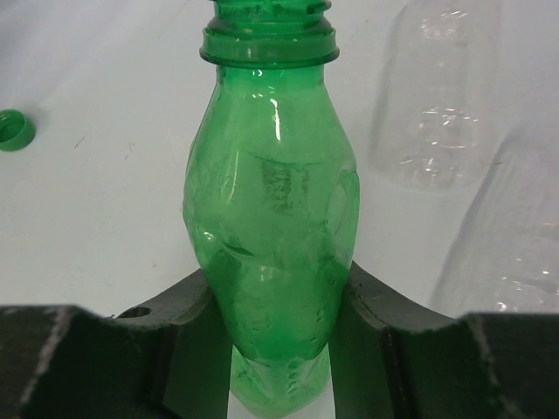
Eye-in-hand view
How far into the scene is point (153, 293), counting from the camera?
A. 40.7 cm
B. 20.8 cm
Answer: B.
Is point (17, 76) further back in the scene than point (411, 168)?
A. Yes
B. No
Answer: A.
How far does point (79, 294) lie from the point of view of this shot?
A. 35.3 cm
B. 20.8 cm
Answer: B.
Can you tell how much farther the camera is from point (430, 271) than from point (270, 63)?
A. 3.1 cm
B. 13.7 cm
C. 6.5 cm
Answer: B.
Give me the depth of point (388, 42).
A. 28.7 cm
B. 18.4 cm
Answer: A.
